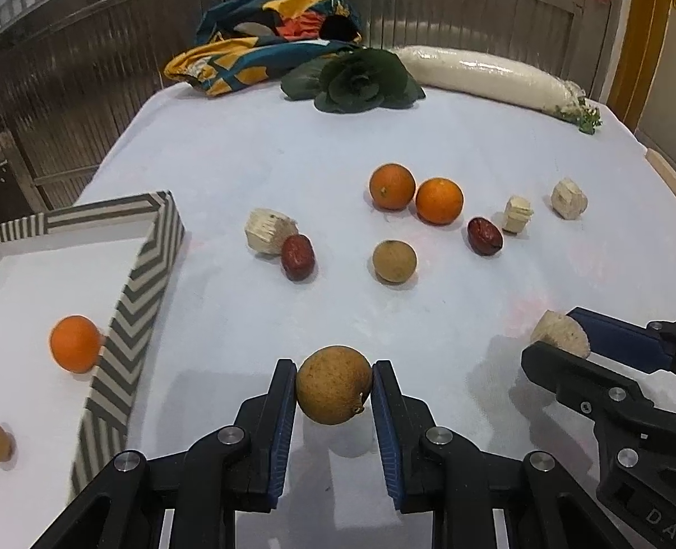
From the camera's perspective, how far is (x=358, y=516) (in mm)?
115

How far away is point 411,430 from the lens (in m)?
0.081

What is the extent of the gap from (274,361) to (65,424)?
12.6 cm

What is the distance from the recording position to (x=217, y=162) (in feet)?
0.965

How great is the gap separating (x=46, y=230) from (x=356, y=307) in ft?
0.844

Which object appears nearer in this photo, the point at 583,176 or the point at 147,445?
the point at 147,445

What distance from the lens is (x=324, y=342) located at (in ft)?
0.568

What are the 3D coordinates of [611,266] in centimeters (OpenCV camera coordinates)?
(21.9, -0.9, 21.3)

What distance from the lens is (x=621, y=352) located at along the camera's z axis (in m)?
0.113

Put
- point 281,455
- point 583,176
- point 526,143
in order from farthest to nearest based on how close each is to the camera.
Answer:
1. point 526,143
2. point 583,176
3. point 281,455

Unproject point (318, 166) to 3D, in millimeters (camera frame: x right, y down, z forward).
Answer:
(-17, -92, 284)

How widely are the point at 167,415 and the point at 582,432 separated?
0.212m

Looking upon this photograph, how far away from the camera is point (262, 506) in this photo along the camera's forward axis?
64 millimetres

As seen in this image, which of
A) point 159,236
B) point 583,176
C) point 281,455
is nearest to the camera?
point 281,455

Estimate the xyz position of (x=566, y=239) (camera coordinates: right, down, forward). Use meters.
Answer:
(0.182, -0.030, 0.231)

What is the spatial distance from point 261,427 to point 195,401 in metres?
0.085

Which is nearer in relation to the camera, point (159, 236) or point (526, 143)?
point (159, 236)

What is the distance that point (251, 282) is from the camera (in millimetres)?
199

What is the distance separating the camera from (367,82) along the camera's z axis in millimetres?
377

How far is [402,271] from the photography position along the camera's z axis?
0.620 ft

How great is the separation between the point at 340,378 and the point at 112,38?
836 millimetres

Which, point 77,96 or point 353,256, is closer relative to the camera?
point 353,256

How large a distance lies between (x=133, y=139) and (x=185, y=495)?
1.409 ft
